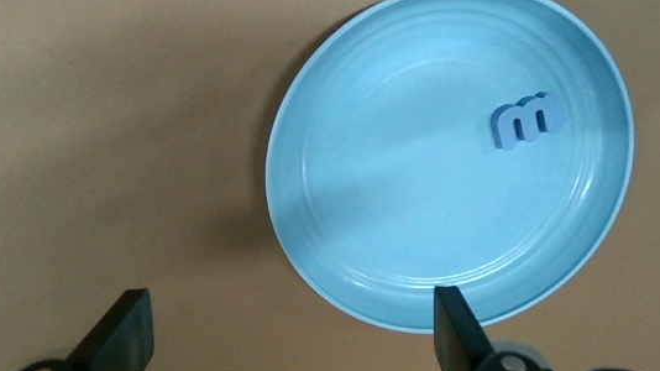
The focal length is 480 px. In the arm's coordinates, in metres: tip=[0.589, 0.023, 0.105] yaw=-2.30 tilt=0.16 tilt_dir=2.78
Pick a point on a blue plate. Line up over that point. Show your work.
Blue plate: pixel (450, 147)
Going straight down, the gripper lands at: (292, 185)
Error right in the picture ~ 0.089 m
Error up in the picture ~ 0.014 m
Picture right, in the arm's axes = (cos(yaw), sin(yaw)) = (cos(-2.30), sin(-2.30)) = (-0.666, -0.746)
Picture up, in the arm's axes = (-sin(yaw), cos(yaw)) = (0.746, -0.666)
Move = error right * picture right + error up * picture up = 0.089 * (-0.666, -0.746) + 0.014 * (0.746, -0.666) = (-0.049, -0.076) m
Target = tip + move = (0.589, 0.023) + (-0.049, -0.076) = (0.540, -0.053) m
Length of the move = sqrt((-0.049)**2 + (-0.076)**2) = 0.090 m
Lined up to begin with (within 0.02 m)? 0.090 >= 0.02, so no
